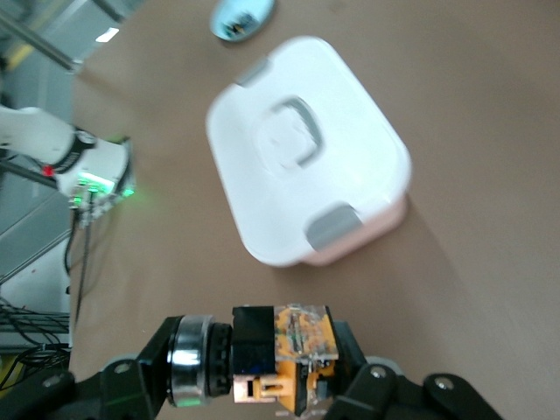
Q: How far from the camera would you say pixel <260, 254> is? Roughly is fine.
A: 437 mm.
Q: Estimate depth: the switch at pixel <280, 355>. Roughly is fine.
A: 124 mm.
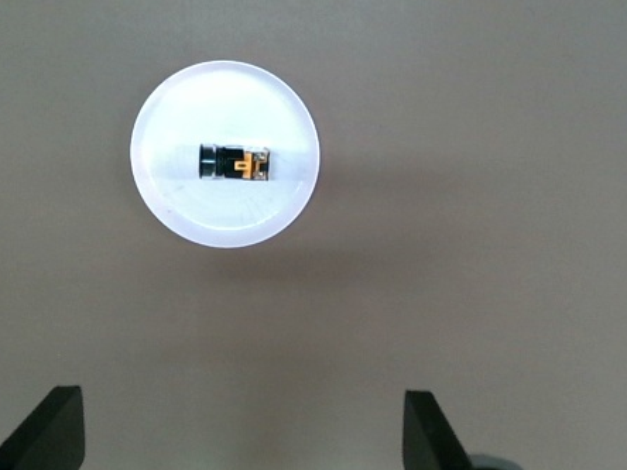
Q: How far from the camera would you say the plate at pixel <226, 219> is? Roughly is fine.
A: 566 mm.
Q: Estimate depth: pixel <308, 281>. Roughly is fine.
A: 592 mm.
